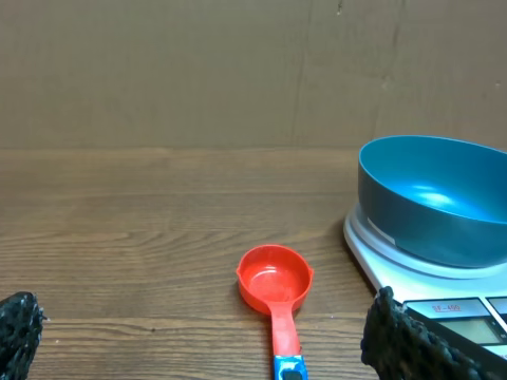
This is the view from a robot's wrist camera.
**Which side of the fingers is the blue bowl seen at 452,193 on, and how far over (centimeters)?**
Right 27.2 cm.

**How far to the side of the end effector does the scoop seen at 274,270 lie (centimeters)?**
Right 6.3 cm.

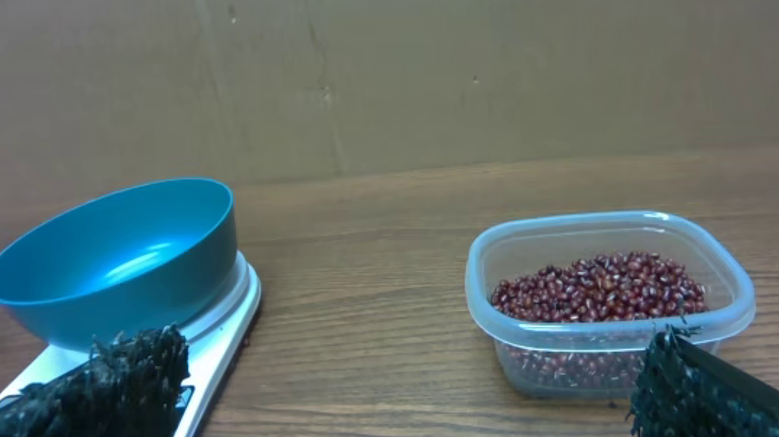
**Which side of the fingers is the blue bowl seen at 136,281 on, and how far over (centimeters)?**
Left 17.6 cm.

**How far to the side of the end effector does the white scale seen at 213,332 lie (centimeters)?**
Left 15.5 cm.

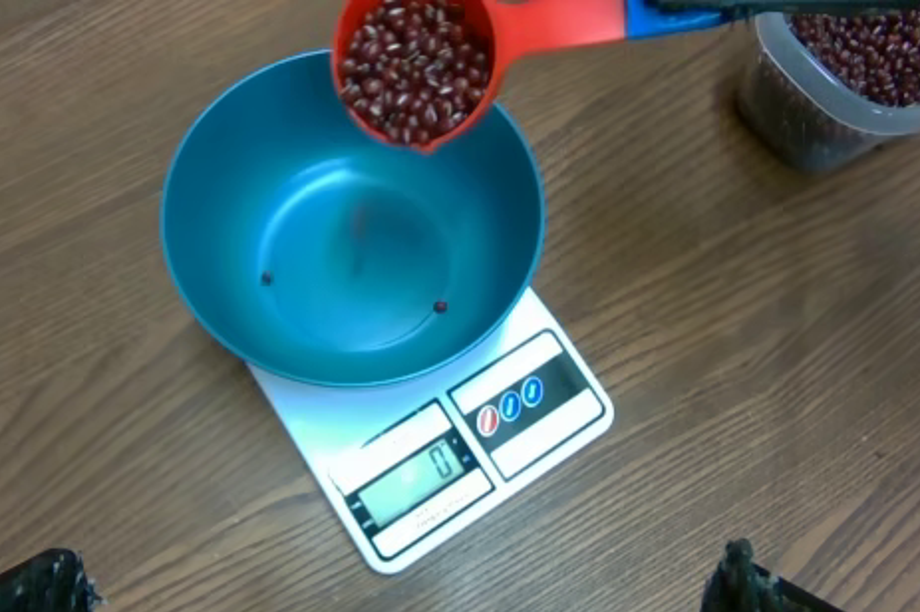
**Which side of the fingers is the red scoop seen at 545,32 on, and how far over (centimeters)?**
Right 4.8 cm.

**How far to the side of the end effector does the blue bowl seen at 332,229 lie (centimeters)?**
Left 3.9 cm.

